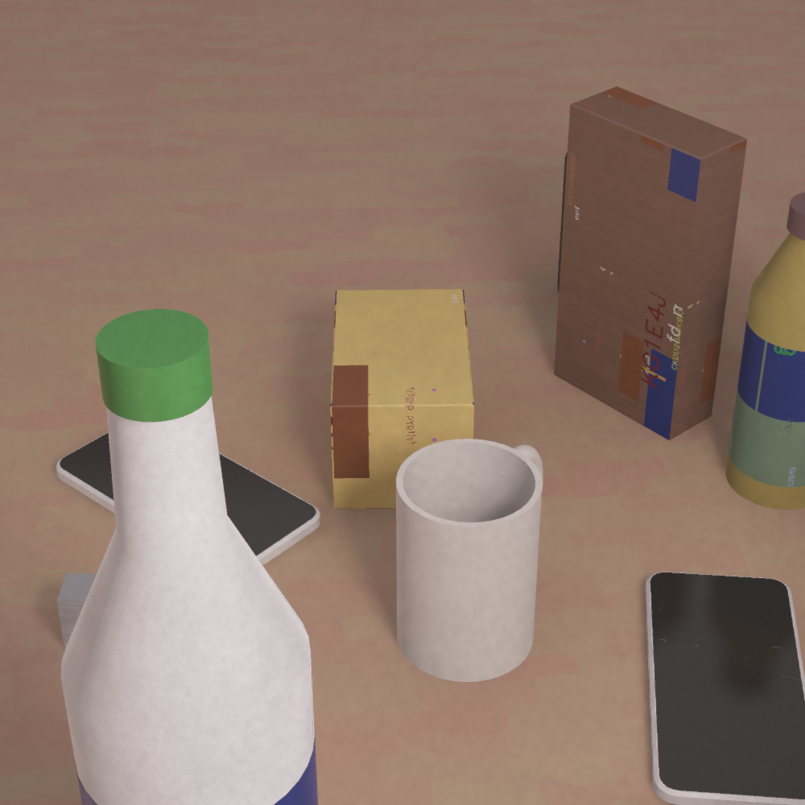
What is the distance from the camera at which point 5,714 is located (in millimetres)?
726

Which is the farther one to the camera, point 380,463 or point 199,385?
point 380,463

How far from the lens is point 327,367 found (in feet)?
3.167

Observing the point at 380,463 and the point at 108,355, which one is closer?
the point at 108,355

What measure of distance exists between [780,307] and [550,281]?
0.280m

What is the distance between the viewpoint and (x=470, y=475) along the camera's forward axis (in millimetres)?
753

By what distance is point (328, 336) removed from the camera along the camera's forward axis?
0.994m

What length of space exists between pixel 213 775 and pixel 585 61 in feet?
3.298

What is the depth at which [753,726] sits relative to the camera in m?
0.707

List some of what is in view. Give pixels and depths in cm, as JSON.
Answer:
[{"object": "mug", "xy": [468, 564], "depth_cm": 70.2}]

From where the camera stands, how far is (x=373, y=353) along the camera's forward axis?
2.800 feet

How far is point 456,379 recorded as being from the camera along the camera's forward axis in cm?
83.2

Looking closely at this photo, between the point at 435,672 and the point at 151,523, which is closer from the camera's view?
the point at 151,523

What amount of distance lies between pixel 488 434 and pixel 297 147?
40.2 centimetres

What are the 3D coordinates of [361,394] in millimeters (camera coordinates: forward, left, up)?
(821, 21, 4)

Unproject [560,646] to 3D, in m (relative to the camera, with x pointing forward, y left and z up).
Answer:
(0.762, -0.076, -0.116)

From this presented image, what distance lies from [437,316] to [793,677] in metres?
0.282

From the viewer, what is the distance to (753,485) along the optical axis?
848mm
